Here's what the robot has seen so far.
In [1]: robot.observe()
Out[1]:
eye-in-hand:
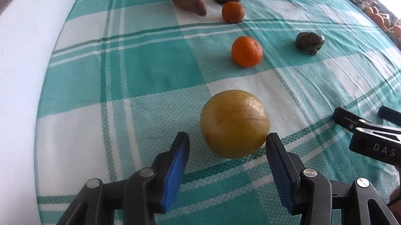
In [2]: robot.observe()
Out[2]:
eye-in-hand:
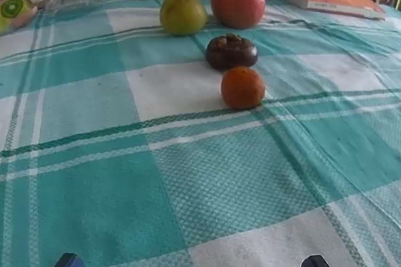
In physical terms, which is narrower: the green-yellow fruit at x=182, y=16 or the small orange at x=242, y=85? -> The small orange
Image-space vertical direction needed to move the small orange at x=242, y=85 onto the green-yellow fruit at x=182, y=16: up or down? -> Up
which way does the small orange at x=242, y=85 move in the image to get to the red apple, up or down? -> Up
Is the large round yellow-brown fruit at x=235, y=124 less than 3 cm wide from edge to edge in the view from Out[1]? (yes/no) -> No
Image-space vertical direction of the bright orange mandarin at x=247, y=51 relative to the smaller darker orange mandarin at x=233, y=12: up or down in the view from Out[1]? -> Down
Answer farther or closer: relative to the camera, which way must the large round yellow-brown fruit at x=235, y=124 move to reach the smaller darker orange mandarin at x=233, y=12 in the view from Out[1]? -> Farther
